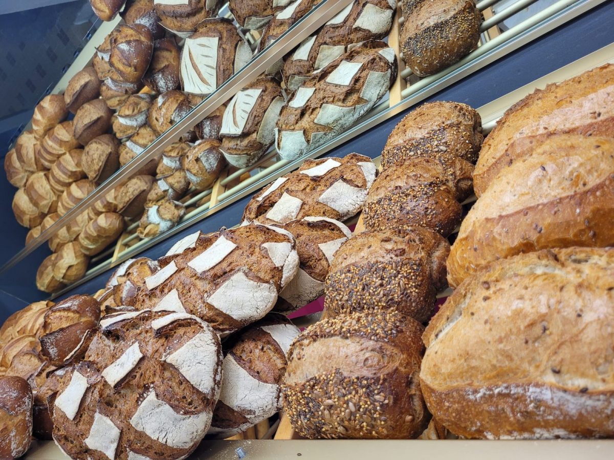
[request] Tell me if the round sourdough loaf at pixel 224,276 is nearer to the camera than 1500 mm. (yes/no)
[reply] yes
[request] Using depth, how far is the seeded bread loaf at pixel 356,378 from the spot at pixel 228,301 (millimetres)? Use a full sentence.
[reply] A string stretched from the seeded bread loaf at pixel 356,378 to the spot at pixel 228,301 would measure 230 mm.
[request] Which one is more distant from the lens: the spot at pixel 438,282 or the seeded bread loaf at pixel 356,378? Use a full sentence.
[reply] Between the spot at pixel 438,282 and the seeded bread loaf at pixel 356,378, the greater distance from the camera belongs to the spot at pixel 438,282.
